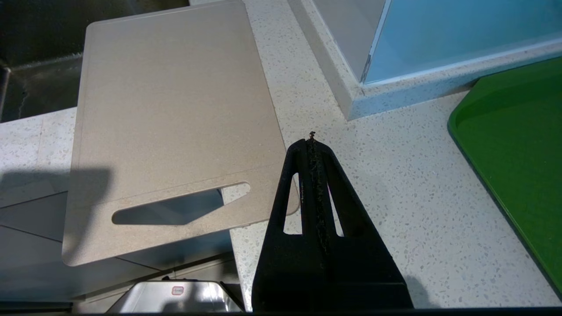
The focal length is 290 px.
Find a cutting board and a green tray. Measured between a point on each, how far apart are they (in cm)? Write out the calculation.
Cutting board: at (171, 109), depth ≈ 38.3 cm
Green tray: at (513, 144), depth ≈ 35.4 cm
Gap across the image ≈ 44.3 cm
Depth gap = 38.3 - 35.4 = 2.9 cm
Distance = sqrt(gap across the image^2 + depth gap^2) = sqrt(44.3^2 + 2.9^2) = 44.4 cm
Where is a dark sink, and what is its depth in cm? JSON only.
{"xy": [40, 87], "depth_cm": 69.5}
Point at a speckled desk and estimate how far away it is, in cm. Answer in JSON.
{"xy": [386, 184], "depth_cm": 33.1}
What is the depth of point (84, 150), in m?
0.36
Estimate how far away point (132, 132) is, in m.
0.37
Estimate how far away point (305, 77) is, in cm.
40.7
